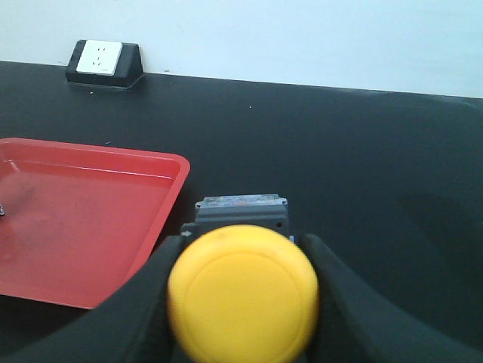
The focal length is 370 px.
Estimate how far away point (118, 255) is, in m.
0.446
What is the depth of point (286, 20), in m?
0.770
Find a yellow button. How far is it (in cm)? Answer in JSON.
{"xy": [244, 286], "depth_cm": 8.6}
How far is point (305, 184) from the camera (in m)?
0.560
